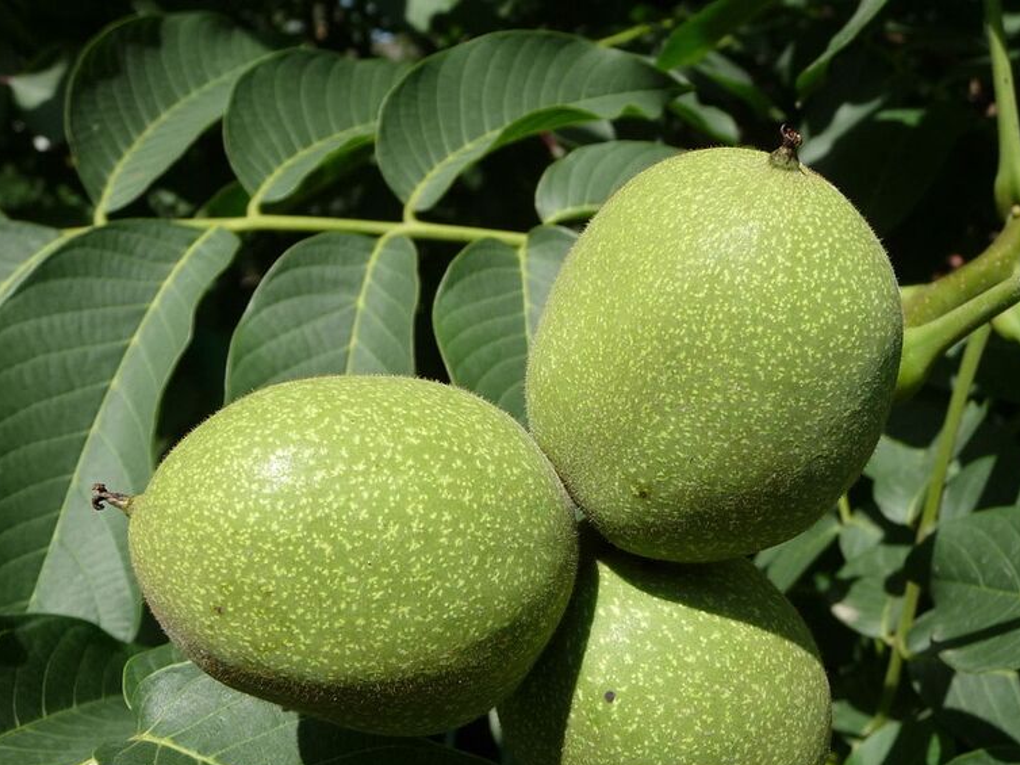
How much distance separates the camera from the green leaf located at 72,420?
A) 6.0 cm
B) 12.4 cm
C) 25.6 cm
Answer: C)
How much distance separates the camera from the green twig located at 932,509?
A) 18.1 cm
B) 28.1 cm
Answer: B)
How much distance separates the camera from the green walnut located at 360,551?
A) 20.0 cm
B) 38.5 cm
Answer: A)
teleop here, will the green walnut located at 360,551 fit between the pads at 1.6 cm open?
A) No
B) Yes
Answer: A)
